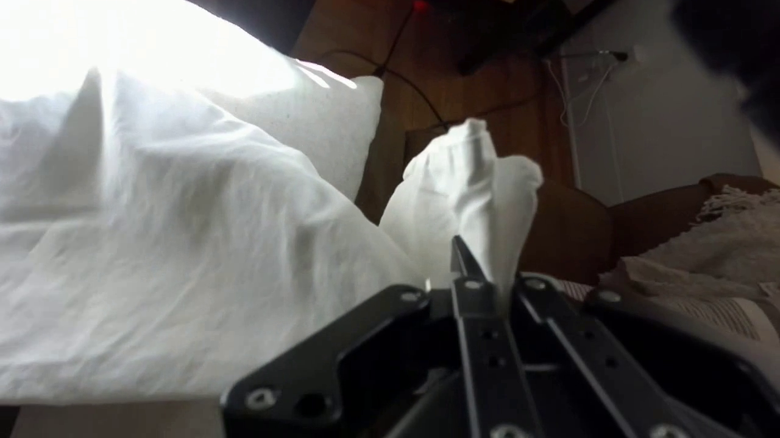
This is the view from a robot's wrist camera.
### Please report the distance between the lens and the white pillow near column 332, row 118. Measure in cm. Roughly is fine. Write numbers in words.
thirty-nine centimetres

